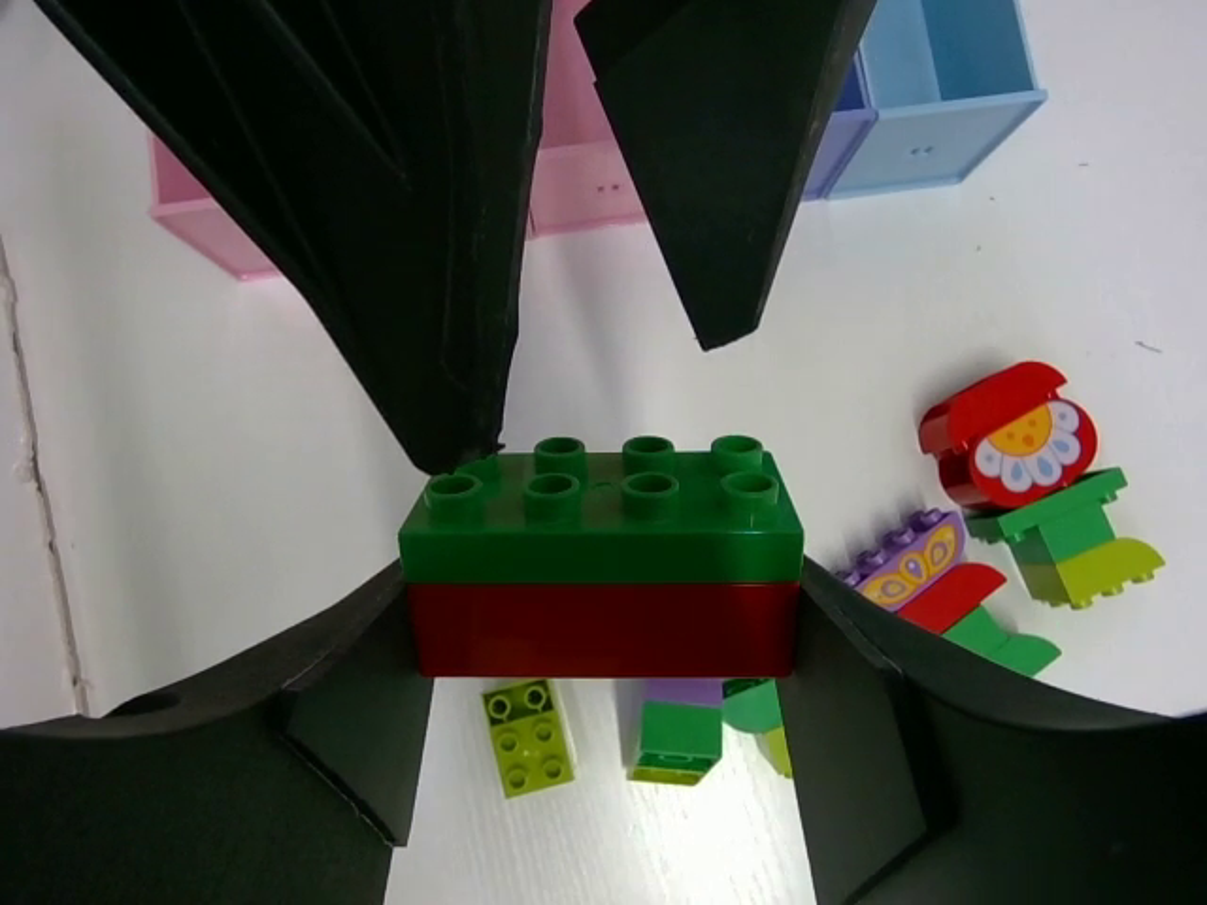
In this picture, how far from the camera is the purple brick at 702,692, in cm? Digits only.
=> 29.3
In this picture, how far from the camera is the green brick at 647,513, in cm? Digits only.
=> 11.6
What is the real-world size of the green brick at 647,513 at its longest, in cm? Digits only.
=> 6.2
